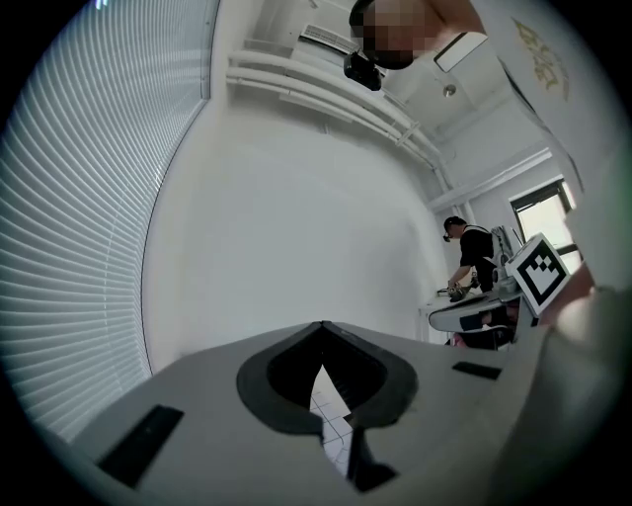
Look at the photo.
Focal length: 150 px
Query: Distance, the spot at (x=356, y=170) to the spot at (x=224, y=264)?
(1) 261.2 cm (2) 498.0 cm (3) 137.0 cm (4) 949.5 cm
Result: 3
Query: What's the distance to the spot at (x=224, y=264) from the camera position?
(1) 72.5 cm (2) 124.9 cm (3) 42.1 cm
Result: 1
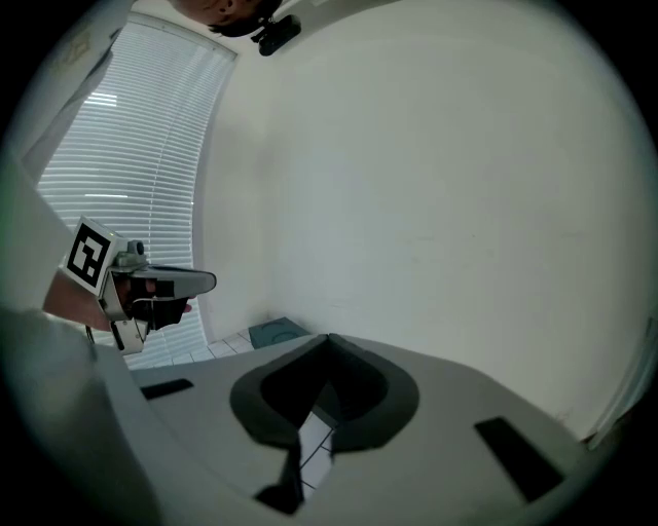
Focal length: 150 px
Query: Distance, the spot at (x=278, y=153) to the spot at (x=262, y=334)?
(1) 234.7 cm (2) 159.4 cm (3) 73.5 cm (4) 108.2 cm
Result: 3
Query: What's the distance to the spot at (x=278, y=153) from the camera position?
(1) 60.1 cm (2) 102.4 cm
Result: 1
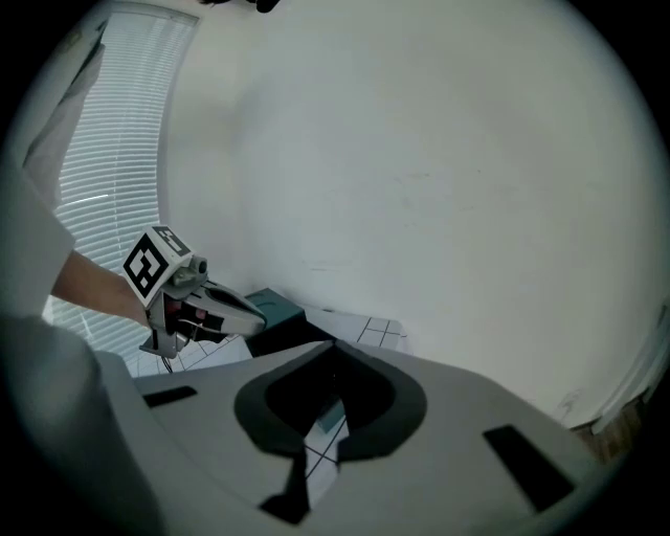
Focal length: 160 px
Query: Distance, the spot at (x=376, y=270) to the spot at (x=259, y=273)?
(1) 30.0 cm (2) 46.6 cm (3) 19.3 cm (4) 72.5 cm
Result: 2
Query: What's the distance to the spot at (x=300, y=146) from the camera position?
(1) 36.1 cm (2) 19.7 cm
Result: 1
